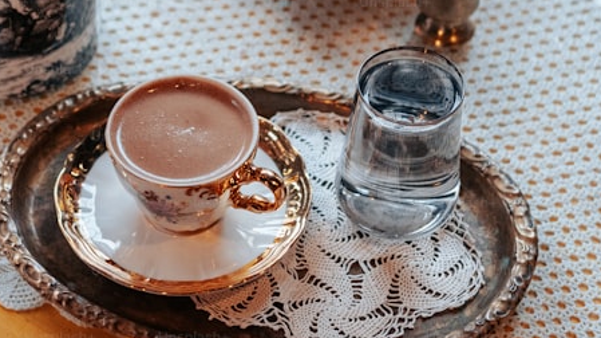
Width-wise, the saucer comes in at 4.7 in.
